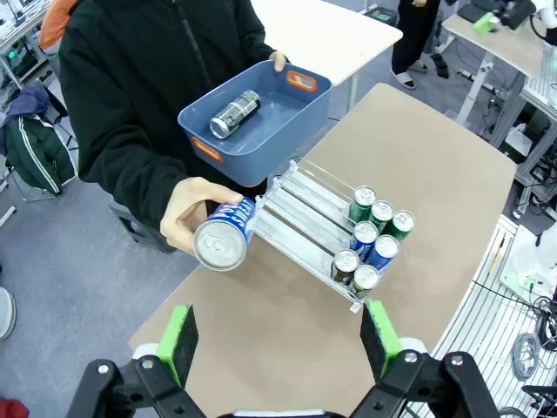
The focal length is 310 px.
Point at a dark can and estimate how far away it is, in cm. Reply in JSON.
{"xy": [242, 108], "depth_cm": 61.4}
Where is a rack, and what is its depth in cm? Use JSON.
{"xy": [305, 221], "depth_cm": 81.8}
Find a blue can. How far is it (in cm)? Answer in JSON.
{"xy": [385, 248], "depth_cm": 62.7}
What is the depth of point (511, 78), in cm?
235.7
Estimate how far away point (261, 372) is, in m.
0.655
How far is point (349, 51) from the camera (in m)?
1.180
